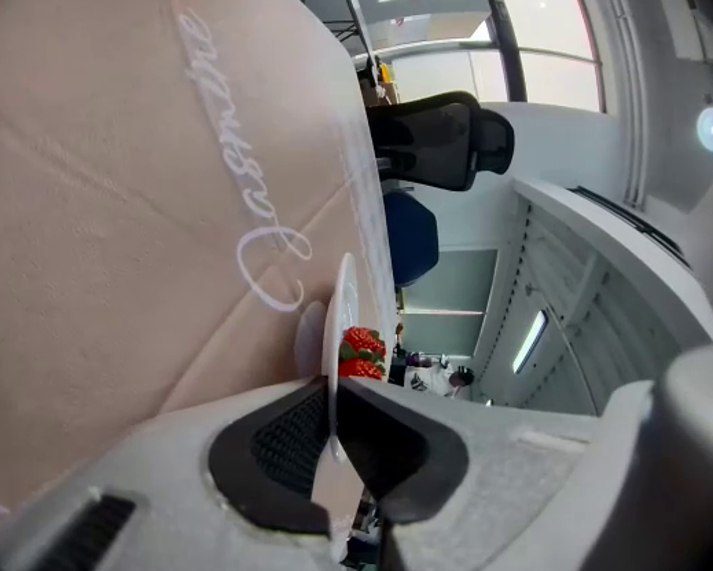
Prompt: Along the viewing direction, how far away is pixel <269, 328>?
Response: 101 millimeters

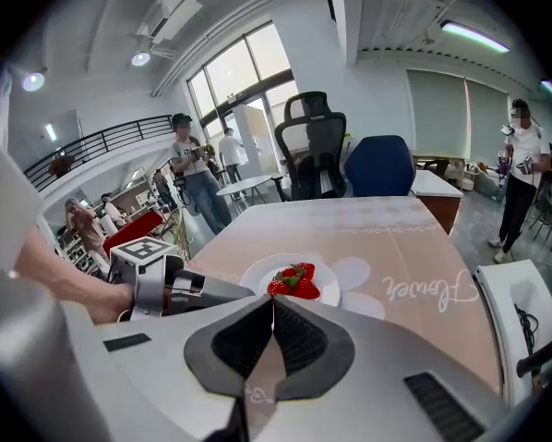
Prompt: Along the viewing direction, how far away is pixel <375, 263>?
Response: 208 millimeters

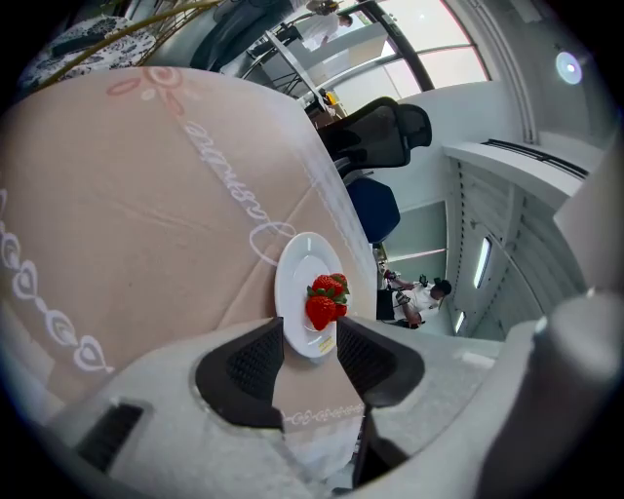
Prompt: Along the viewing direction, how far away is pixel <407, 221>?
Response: 3543 millimeters

